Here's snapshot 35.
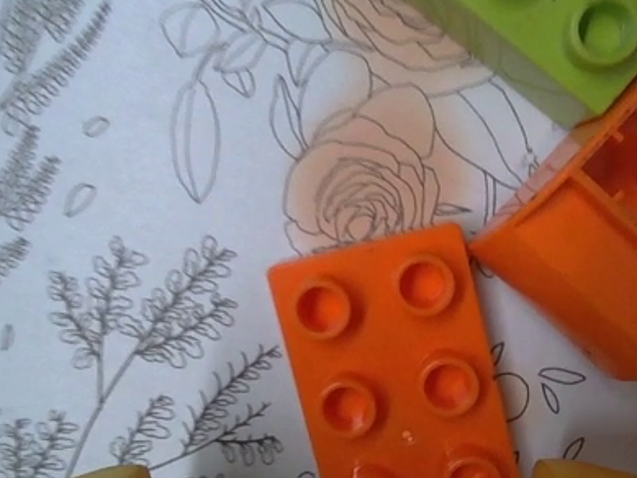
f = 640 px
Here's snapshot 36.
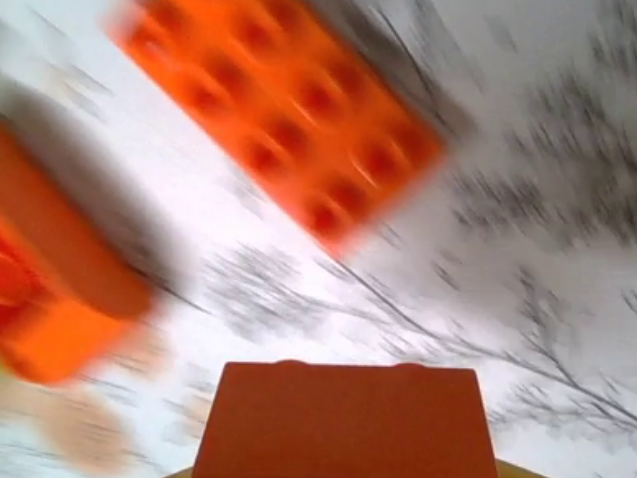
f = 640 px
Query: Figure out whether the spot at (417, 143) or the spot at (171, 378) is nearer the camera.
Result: The spot at (417, 143).
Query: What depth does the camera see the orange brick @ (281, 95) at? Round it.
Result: 12 cm.
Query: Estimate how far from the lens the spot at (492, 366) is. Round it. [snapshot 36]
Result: 14 cm.
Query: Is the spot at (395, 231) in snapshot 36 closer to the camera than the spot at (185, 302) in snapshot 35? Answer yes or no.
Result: No.
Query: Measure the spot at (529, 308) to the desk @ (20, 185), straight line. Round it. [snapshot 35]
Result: 9 cm.
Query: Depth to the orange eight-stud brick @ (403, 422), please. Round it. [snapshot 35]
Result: 10 cm.
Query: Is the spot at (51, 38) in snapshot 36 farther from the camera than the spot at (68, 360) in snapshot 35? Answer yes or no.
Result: Yes.
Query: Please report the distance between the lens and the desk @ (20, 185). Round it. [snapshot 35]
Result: 12 cm.
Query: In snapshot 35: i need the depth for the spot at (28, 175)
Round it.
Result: 12 cm.
